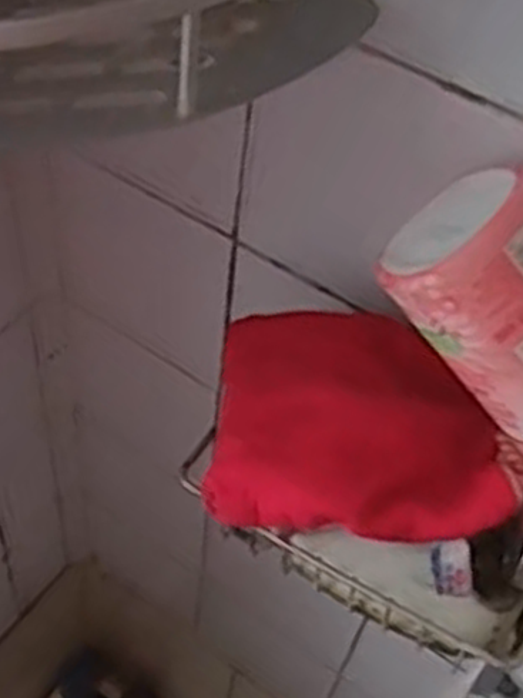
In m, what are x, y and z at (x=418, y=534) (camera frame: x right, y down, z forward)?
(0.066, 0.081, 0.452)

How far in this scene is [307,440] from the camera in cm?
45.6

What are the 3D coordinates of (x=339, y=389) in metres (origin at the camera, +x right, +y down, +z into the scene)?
(0.034, 0.019, 0.470)

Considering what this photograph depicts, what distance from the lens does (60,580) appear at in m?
1.114

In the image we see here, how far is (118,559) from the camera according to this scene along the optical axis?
3.804 ft

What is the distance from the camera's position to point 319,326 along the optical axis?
0.505 meters

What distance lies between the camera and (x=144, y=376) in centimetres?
96.1

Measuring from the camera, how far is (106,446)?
98.6 cm

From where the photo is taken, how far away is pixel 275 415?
471 mm

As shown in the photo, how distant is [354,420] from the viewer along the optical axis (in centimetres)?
46.0

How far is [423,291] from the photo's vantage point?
0.402 metres

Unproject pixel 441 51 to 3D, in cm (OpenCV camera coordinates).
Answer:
(6.8, -11.5, 43.4)
